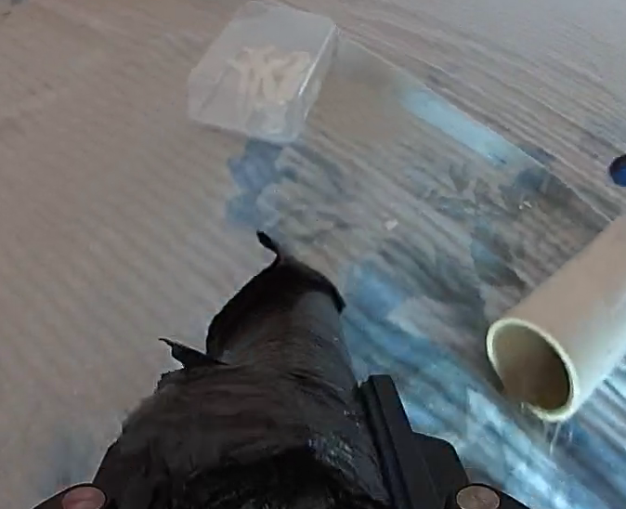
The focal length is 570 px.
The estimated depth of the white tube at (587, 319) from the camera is 196 millimetres.
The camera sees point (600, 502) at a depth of 195 millimetres.
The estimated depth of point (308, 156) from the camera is 284 millimetres.
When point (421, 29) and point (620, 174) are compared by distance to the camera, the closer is point (620, 174).
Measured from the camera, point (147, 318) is 224 millimetres away.
